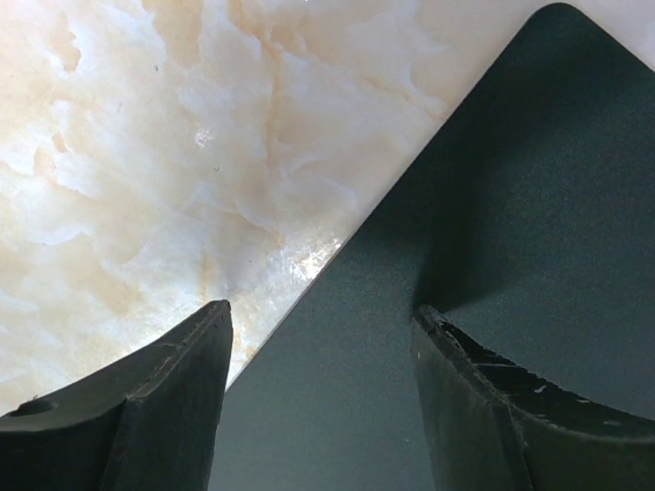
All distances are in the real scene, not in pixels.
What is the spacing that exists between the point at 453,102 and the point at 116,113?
0.08 metres

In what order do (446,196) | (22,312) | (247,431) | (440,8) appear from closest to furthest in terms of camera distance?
(440,8) → (446,196) → (22,312) → (247,431)

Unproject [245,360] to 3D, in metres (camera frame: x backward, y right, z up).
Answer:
(-0.170, -0.028, -0.039)

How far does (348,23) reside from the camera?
0.366 feet

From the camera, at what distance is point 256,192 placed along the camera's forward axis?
0.445ft

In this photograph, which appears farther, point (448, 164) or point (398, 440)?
point (398, 440)

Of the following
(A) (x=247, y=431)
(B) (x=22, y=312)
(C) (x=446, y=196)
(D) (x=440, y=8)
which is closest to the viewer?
(D) (x=440, y=8)

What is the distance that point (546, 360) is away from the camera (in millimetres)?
159

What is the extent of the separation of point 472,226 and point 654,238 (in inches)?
1.88

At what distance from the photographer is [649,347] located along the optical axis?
153 millimetres

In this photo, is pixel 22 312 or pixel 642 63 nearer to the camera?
pixel 642 63

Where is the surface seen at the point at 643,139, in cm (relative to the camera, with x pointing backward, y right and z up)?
(-12.0, 7.5, 2.5)

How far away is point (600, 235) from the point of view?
0.13m

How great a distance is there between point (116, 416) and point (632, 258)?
0.13m

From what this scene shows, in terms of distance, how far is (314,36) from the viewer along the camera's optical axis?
11.4cm

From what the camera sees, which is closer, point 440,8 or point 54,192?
point 440,8

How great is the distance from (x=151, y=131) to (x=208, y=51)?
27mm

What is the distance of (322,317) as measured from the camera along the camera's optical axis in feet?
0.52

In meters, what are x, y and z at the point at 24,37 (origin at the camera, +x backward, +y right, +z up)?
(-0.118, -0.073, 0.050)

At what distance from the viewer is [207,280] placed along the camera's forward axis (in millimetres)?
153

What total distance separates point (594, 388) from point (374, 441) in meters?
0.08

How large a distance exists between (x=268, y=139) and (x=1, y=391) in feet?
0.50

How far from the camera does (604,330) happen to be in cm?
15.1
